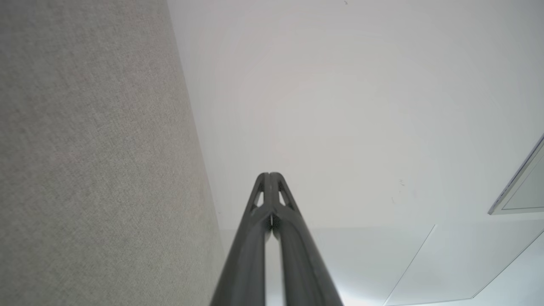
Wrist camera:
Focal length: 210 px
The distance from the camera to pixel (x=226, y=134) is 59.9 cm.
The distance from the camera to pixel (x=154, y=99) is 25.3 cm.
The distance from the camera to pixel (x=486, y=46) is 44.4 cm.
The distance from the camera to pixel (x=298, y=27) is 45.7 cm.
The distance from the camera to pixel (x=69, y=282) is 14.1 cm.
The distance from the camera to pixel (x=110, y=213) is 17.9 cm.
